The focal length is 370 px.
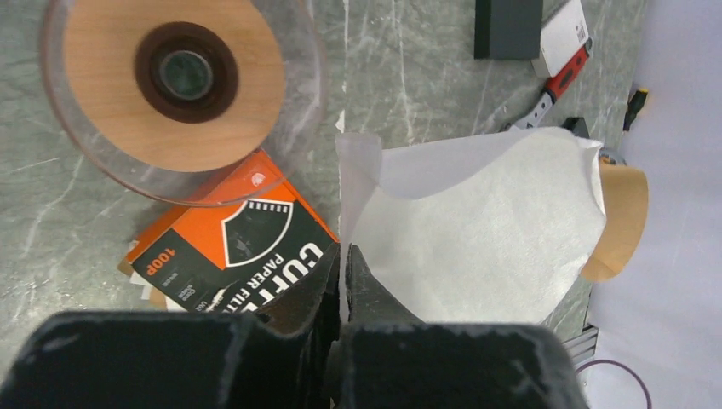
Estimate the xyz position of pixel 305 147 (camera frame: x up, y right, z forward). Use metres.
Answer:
(0.061, -0.057, 0.380)

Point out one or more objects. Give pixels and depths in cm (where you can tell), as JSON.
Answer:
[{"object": "coffee filter", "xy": [477, 231]}, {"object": "dripper", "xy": [174, 81], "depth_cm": 23.1}]

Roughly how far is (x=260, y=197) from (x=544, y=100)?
1.490 feet

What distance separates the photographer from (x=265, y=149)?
35.7cm

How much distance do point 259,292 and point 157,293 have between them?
87mm

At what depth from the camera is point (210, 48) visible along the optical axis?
229mm

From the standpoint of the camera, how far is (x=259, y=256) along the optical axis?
1.064ft

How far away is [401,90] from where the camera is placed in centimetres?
42.8

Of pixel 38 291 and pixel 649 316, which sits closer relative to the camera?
pixel 38 291

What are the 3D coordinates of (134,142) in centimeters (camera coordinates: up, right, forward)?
(3.8, -13.4, 21.6)

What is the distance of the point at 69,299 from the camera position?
307mm

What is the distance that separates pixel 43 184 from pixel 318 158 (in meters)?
0.233

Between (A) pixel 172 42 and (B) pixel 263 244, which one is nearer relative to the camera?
(A) pixel 172 42

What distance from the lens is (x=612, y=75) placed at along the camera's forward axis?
642mm

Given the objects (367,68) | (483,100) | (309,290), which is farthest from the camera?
(483,100)

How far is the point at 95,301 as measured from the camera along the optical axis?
1.041 feet

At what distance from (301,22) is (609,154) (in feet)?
2.077

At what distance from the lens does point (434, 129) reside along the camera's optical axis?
0.465m
